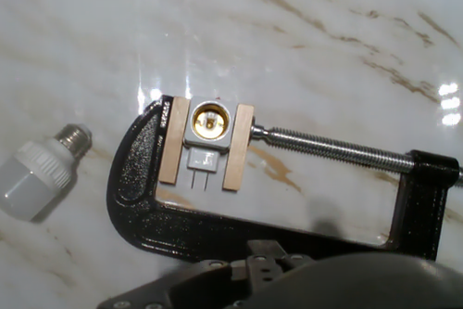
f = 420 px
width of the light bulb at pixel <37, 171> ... 46mm.
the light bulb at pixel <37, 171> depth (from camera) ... 332mm.
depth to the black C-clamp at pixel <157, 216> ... 367mm.
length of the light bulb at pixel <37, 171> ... 97mm.
